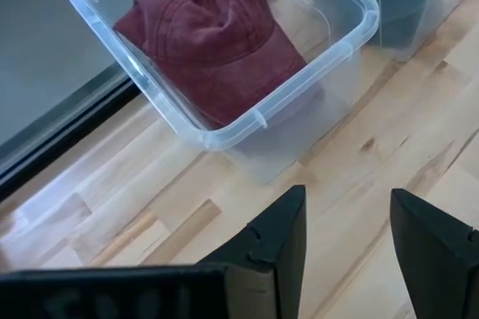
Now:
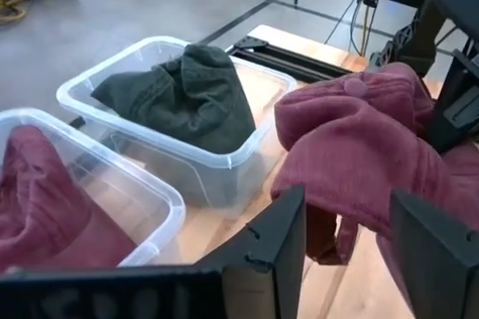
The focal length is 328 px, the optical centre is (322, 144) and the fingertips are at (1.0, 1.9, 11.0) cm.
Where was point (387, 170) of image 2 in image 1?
out of view
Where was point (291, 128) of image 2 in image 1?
out of view
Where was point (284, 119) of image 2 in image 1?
out of view
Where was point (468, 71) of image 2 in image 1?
out of view
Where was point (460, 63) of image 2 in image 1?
out of view
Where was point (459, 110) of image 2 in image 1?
out of view
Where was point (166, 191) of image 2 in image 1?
out of view
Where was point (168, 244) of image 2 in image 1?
[360, 51]
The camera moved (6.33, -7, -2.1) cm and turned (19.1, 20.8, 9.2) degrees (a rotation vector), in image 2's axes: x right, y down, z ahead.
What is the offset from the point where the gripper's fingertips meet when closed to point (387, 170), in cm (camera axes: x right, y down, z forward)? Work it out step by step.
In image 1: out of view, so can't triangulate
Estimated depth ≈ 15.5 cm
Right of the camera = (x - centre x) * depth / focal length = (387 - 322) * 15.5 / 328 = 3.1 cm
Down from the camera = (y - centre y) * depth / focal length = (170 - 144) * 15.5 / 328 = 1.2 cm
Offset = (right, down, depth) - fingertips = (3.1, 1.2, 15.5) - (1.0, 1.9, 11.0) = (2.1, -0.7, 4.5) cm
Is that point where the fingertips would close? no
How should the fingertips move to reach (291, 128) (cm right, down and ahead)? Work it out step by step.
In image 1: out of view, so can't triangulate
Estimated depth ≈ 19.1 cm
Right of the camera = (x - centre x) * depth / focal length = (291 - 322) * 19.1 / 328 = -1.8 cm
Down from the camera = (y - centre y) * depth / focal length = (128 - 144) * 19.1 / 328 = -0.9 cm
Offset = (right, down, depth) - fingertips = (-1.8, -0.9, 19.1) - (1.0, 1.9, 11.0) = (-2.8, -2.8, 8.1) cm
Is that point where the fingertips would close? no
